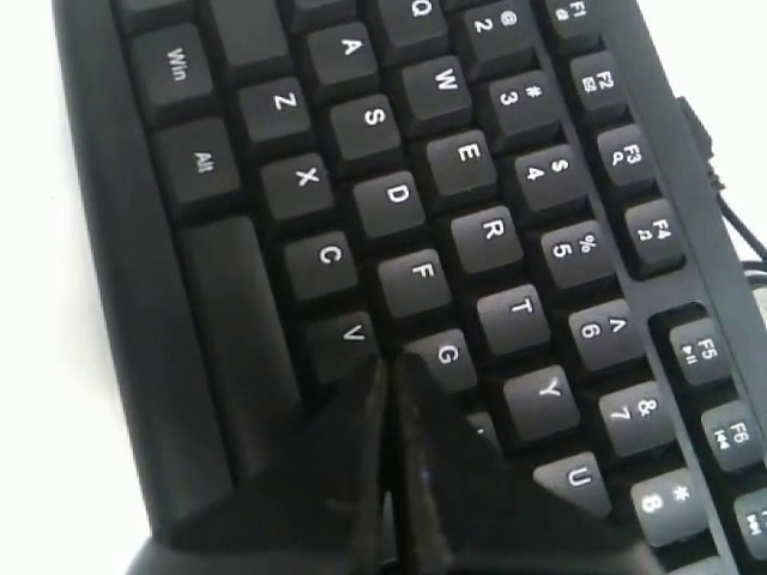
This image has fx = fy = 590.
[request] how much to nudge the hand left or right for the keyboard at <331, 185>
[reply] Estimate: 13 millimetres to the left.
[request] How much should the hand move up or down, in its own frame, to line up with the keyboard at <331, 185>?
[reply] Should be 43 millimetres up.
